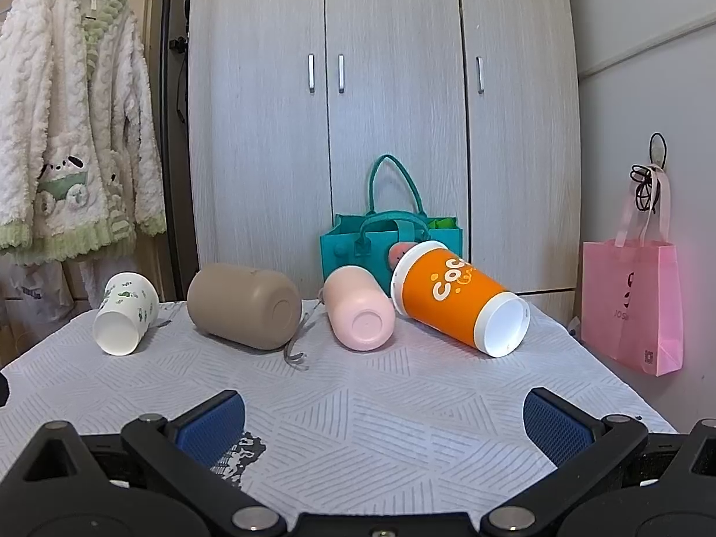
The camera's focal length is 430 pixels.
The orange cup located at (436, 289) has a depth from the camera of forty-one centimetres.
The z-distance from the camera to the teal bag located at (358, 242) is eighty-six centimetres.
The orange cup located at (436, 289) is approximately seven centimetres in width.
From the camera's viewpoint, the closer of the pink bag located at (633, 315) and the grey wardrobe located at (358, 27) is the pink bag.
